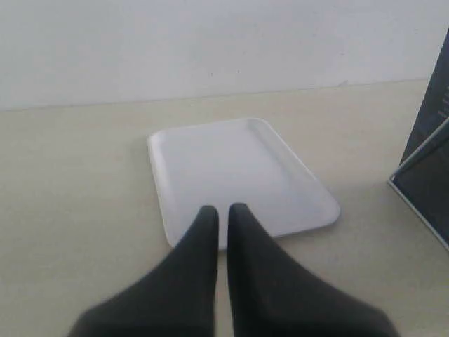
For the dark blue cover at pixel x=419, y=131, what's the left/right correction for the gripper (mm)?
right 219

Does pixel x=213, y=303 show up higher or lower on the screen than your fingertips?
lower

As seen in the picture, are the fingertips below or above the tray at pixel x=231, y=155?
below

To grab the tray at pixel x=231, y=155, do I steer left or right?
right

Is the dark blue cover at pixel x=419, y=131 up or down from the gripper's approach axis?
down

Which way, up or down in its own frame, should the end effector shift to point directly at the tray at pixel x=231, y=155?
down

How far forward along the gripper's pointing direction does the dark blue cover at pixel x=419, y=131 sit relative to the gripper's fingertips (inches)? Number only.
10.9

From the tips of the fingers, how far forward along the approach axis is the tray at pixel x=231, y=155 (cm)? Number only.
36.9

